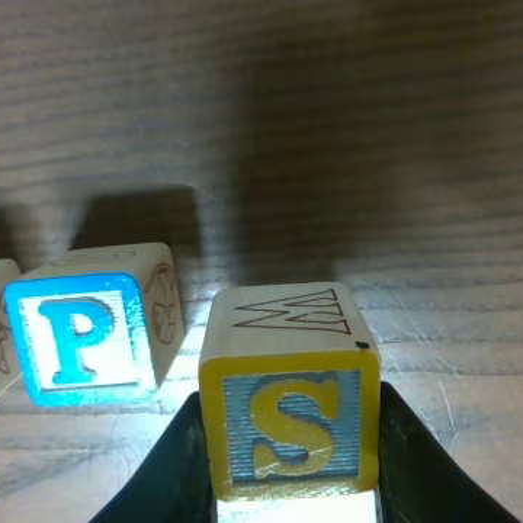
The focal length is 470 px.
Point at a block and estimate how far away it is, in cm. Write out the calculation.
Location: (289, 378)
Opposite edges: (201, 396), (378, 385)
Size in pixels = √((378 - 201)² + (396 - 385)²) = 177 px
Real size ≈ 3.0 cm
Distance from the camera = focal length · real size / size in pixels = 470 · 3.0 / 177 = 8.0 cm
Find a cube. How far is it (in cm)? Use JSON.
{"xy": [96, 304], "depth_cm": 9.9}
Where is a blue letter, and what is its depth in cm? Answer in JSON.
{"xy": [60, 310], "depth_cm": 9.9}
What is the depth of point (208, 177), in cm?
12.2
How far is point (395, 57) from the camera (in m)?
0.115
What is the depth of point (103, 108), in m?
0.119
